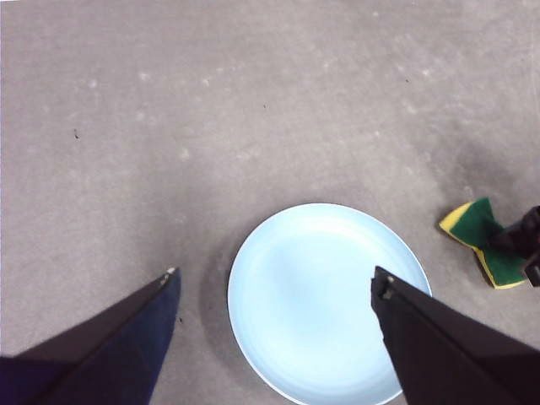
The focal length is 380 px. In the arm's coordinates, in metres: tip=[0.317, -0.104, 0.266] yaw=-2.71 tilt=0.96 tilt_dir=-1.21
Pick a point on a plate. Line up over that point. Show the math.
Plate: at (306, 329)
Going straight down, the gripper lands at: (249, 394)
Offset right in the picture ≈ 0.053 m
Offset up in the picture ≈ 0.055 m
Picture right, in the arm's axes = (cos(yaw), sin(yaw)) = (cos(-2.71), sin(-2.71)) = (-0.908, -0.418)
Picture up, in the arm's axes = (-sin(yaw), cos(yaw)) = (0.418, -0.908)
Move = offset right × picture right + offset up × picture up = 0.053 × (-0.908, -0.418) + 0.055 × (0.418, -0.908) = (-0.025, -0.072) m
New position = tip + move = (0.317, -0.104) + (-0.025, -0.072) = (0.292, -0.176) m
Distance to move = √((-0.025)² + (-0.072)²) = 0.076 m
Lined up to begin with (within 0.02 m)? 0.076 ≥ 0.02, so no
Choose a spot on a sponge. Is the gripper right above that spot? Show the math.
Sponge: at (471, 224)
Going straight down, the gripper lands at: (249, 394)
Offset right in the picture ≈ 0.244 m
Offset up in the picture ≈ 0.174 m
Picture right, in the arm's axes = (cos(yaw), sin(yaw)) = (cos(-2.71), sin(-2.71)) = (-0.908, -0.418)
Picture up, in the arm's axes = (-sin(yaw), cos(yaw)) = (0.418, -0.908)
Move = offset right × picture right + offset up × picture up = 0.244 × (-0.908, -0.418) + 0.174 × (0.418, -0.908) = (-0.149, -0.260) m
New position = tip + move = (0.317, -0.104) + (-0.149, -0.260) = (0.168, -0.364) m
Distance to move = √((-0.149)² + (-0.260)²) = 0.300 m
Lined up (within 0.02 m)? 0.300 ≥ 0.02, so no
